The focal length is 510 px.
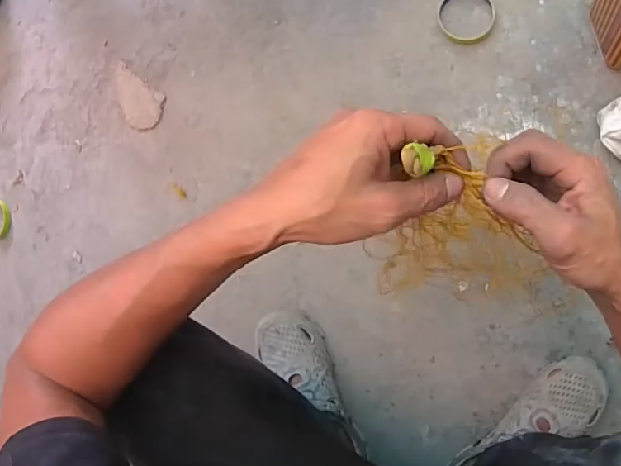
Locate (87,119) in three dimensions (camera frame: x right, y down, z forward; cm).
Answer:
(-43.7, -20.0, 90.1)

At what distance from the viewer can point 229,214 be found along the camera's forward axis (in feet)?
0.969

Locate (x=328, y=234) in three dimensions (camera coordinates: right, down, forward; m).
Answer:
(0.010, 0.001, 0.286)

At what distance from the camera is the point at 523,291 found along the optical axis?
0.630 m

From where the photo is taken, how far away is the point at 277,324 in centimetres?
70.2

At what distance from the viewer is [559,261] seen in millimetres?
276

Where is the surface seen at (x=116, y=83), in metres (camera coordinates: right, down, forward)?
(-0.370, -0.263, 0.871)

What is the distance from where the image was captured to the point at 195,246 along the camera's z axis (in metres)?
0.292

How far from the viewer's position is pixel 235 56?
0.782m

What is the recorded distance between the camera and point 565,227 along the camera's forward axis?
0.267 meters

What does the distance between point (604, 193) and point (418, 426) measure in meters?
0.520

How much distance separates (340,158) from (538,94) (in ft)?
1.534

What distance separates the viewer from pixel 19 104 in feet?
3.256

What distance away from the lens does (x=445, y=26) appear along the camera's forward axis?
25.94 inches
